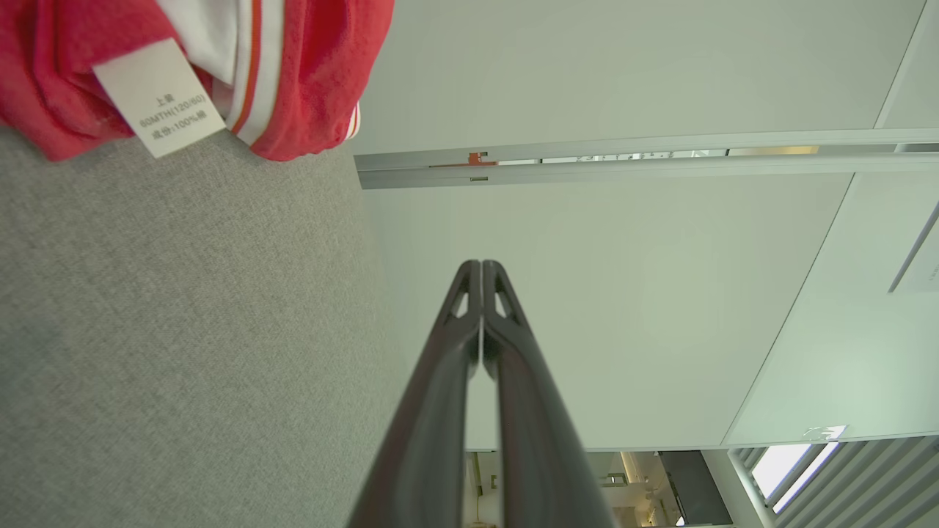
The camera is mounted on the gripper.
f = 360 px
depth to the white sewn-in label ... 11.5cm.
the white sewn-in label width estimate ... 2.7cm.
